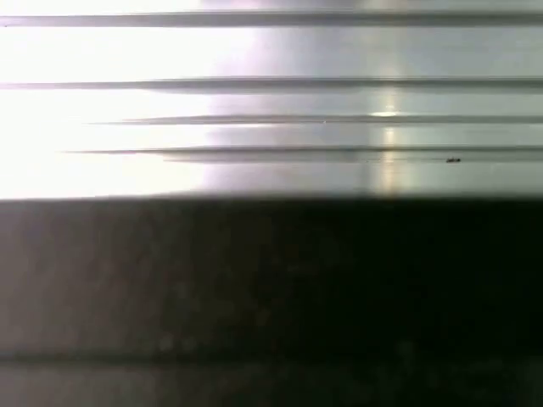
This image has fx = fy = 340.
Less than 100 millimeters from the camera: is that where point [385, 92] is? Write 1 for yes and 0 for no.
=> 0
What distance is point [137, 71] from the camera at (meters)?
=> Approx. 0.195 meters
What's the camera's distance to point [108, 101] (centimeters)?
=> Approx. 19.7 centimeters
